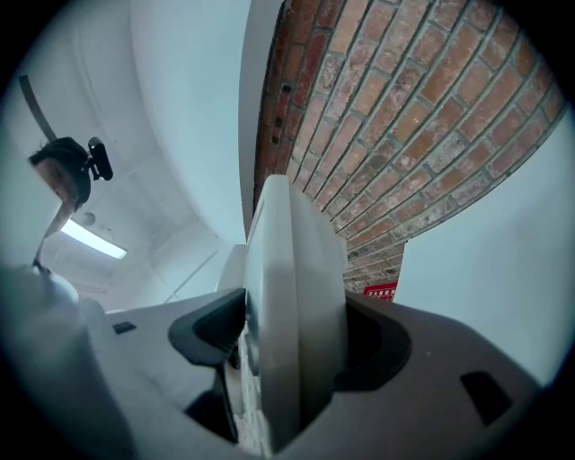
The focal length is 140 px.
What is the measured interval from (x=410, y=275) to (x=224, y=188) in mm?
915

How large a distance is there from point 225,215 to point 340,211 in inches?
38.09

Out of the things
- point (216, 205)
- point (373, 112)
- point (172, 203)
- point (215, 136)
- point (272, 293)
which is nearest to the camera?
point (272, 293)

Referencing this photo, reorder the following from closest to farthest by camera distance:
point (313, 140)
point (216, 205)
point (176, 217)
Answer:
point (313, 140) < point (216, 205) < point (176, 217)

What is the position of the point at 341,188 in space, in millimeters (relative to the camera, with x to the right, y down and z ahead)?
(195, -130, 454)

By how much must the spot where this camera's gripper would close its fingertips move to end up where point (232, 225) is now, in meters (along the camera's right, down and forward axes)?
(-0.492, -0.043, 1.091)

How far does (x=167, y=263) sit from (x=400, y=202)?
3.373 m

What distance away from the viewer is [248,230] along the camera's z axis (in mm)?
1131

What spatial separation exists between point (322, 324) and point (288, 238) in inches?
1.96

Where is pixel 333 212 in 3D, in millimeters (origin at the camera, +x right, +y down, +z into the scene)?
(198, -52, 554)

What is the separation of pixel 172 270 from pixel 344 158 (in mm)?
3177

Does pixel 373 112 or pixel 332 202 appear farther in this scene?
pixel 332 202

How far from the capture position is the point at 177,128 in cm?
62.0

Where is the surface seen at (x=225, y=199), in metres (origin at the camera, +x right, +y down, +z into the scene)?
(-0.404, -0.166, 0.854)

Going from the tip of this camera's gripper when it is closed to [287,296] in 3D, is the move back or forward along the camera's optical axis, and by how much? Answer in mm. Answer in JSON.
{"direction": "back", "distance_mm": 45}

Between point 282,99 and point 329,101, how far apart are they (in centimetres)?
16.1

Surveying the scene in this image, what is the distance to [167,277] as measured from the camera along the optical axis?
80.56 inches

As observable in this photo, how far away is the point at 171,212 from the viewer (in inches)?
82.65

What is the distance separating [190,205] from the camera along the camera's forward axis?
241.9 centimetres

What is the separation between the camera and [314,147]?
41.5cm

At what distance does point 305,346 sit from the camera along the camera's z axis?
0.174ft

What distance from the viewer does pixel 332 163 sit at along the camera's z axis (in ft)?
1.356

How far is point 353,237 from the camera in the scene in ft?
1.872

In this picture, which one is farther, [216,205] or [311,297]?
[216,205]

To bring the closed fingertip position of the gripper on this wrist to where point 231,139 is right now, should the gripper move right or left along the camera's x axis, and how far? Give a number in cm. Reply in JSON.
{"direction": "left", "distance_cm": 18.9}

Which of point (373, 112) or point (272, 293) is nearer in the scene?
point (272, 293)

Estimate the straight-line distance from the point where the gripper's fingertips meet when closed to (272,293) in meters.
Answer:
0.050
